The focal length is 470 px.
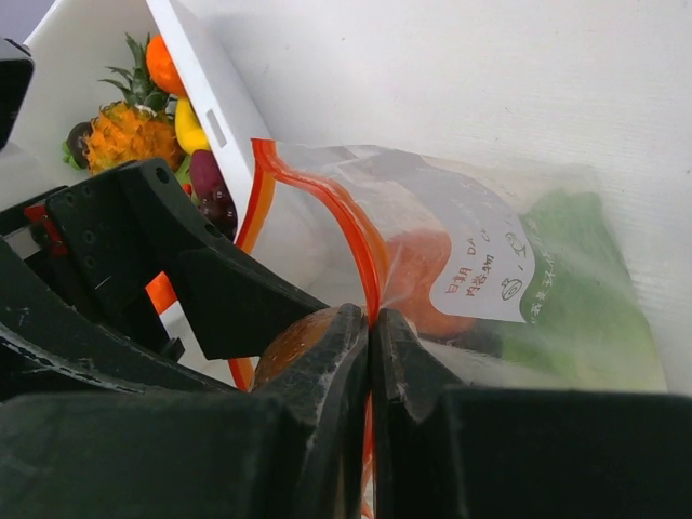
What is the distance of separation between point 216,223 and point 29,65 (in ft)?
0.91

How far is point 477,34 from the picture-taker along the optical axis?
414mm

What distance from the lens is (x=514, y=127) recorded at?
0.38 metres

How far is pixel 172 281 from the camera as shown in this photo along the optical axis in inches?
8.55

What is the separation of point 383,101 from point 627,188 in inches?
9.29

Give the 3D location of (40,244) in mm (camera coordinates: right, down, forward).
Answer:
(-107, -5, 170)

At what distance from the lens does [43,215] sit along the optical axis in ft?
0.56

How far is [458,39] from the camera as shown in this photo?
0.42 meters

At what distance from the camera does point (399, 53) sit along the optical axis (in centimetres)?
45.4

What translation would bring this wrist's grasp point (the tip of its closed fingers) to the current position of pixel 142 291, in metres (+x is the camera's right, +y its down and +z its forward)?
(-0.094, -0.004, 0.054)

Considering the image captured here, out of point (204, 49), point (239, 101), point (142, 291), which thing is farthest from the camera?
point (239, 101)

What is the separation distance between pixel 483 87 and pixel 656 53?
133 millimetres

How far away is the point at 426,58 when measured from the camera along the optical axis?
43.7 centimetres

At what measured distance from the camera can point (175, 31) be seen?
0.40 metres

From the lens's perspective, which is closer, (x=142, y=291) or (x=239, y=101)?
(x=142, y=291)

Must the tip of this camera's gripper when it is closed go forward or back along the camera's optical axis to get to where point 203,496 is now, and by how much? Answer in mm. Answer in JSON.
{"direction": "back", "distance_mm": 117}

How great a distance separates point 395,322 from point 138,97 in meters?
0.53

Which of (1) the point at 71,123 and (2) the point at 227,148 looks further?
(1) the point at 71,123

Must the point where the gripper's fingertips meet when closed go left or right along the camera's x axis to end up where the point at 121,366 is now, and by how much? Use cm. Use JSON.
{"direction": "left", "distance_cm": 7.4}

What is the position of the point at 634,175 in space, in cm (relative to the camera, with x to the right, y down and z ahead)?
(21.4, -6.2, 32.9)

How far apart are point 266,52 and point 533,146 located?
1.109 ft

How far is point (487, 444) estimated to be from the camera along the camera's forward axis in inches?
1.26

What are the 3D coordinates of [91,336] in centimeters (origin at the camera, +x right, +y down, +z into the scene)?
(-7.5, 2.3, 14.2)

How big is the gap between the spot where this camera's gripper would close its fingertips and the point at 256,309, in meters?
0.08

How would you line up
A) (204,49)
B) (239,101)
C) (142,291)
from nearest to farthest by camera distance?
1. (142,291)
2. (204,49)
3. (239,101)

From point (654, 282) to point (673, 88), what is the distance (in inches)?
5.74
